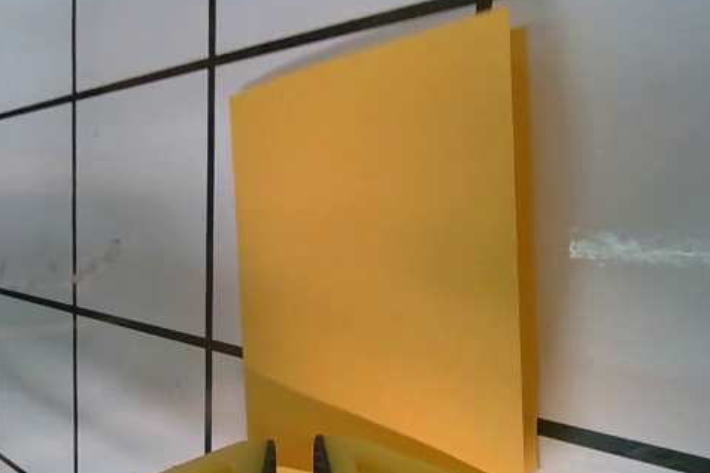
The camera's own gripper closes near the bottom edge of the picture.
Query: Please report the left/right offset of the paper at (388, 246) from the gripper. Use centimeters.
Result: 2.6 centimeters right, approximately.
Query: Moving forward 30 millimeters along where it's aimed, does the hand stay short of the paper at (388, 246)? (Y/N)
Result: Y
